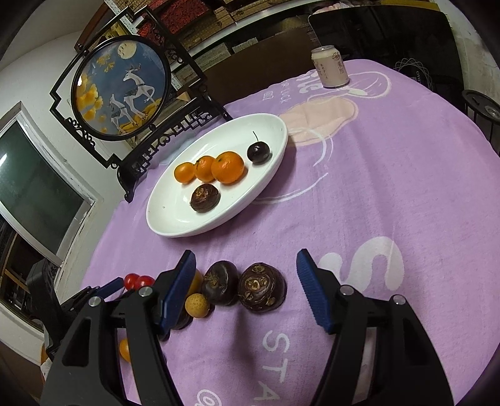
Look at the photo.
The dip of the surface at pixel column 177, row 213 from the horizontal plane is 9°.
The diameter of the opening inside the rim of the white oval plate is 25 centimeters.
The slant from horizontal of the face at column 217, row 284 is 11°.
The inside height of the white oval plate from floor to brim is 3 centimeters.
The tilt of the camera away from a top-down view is 50°.
